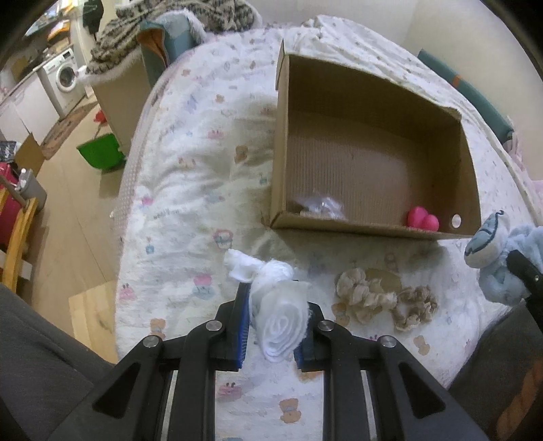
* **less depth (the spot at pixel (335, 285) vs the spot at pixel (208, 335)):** the spot at pixel (208, 335)
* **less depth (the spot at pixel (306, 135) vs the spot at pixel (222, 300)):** the spot at pixel (222, 300)
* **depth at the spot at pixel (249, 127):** 30.1 cm
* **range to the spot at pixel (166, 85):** 30.4 cm
